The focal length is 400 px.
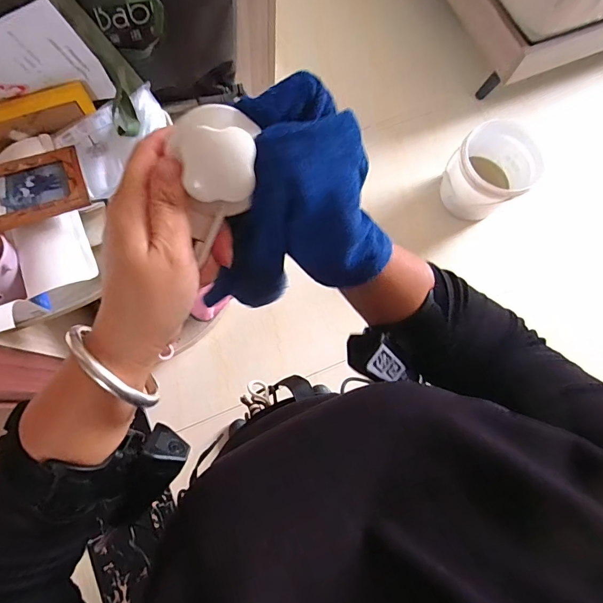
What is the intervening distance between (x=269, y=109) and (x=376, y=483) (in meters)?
0.21

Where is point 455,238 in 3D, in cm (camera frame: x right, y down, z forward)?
(54.8, -22.7, 148.1)

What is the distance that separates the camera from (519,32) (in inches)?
47.61

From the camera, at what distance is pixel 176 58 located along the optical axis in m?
0.60

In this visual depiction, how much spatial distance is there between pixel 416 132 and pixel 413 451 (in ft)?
5.08

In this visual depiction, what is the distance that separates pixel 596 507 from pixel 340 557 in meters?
0.12

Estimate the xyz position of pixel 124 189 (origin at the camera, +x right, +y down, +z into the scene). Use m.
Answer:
(-0.095, -0.060, 0.211)

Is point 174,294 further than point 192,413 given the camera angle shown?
No

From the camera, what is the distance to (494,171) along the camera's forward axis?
4.540 feet

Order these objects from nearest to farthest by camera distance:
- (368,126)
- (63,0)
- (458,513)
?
(458,513) < (63,0) < (368,126)

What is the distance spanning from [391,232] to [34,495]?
4.999ft

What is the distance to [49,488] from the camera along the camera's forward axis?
8.69 inches

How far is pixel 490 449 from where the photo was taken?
0.718 feet

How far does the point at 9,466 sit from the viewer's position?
8.68 inches

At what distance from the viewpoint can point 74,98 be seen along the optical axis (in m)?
0.59

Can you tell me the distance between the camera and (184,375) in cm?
132.7

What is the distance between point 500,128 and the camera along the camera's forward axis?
4.191ft

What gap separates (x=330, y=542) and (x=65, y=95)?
0.68 m

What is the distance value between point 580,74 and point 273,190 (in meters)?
1.64

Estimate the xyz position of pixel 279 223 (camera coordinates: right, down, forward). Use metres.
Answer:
(-0.014, -0.047, 0.244)

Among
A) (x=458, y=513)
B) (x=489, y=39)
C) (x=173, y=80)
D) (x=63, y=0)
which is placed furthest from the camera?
(x=489, y=39)

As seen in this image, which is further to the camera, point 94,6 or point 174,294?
point 94,6

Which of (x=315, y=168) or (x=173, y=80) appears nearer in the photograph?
(x=315, y=168)
